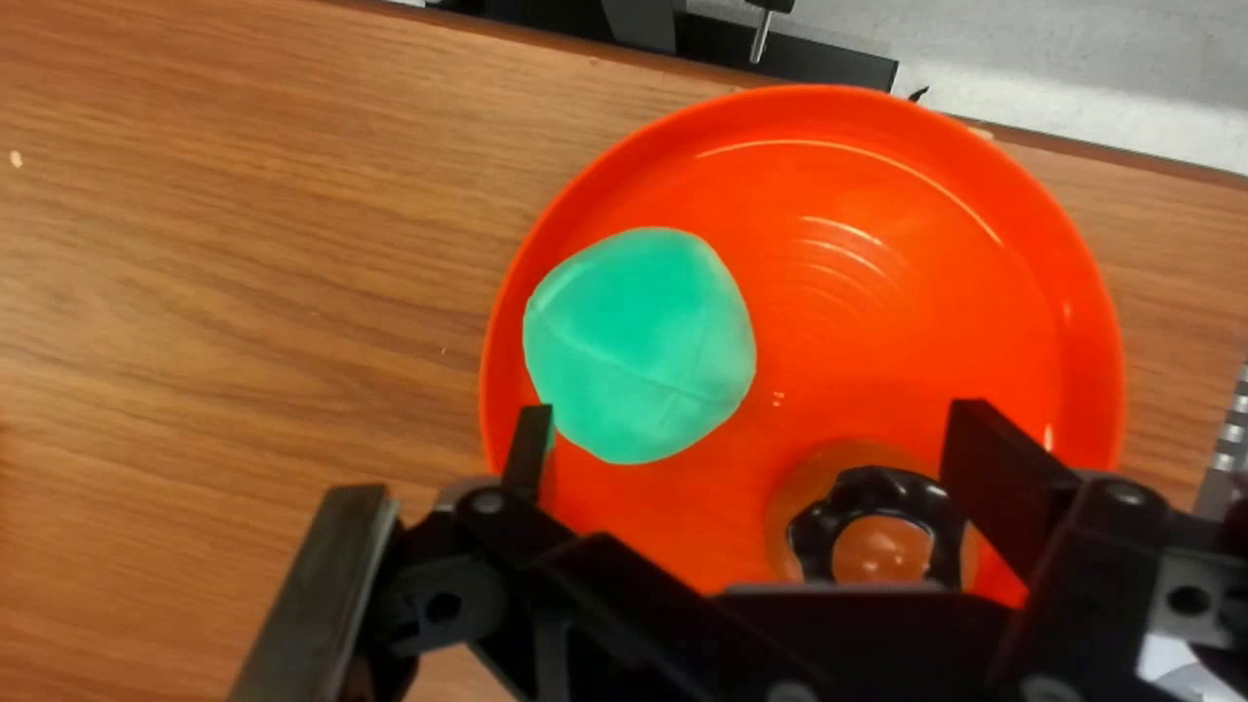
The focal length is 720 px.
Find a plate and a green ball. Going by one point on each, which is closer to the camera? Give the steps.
Plate: pixel (946, 322), depth ≈ 22.2 cm
Green ball: pixel (638, 340), depth ≈ 18.2 cm
Compare the depths: 18.2 < 22.2
Answer: green ball
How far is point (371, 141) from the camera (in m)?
0.235
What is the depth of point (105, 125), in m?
0.244
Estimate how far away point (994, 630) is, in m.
0.089
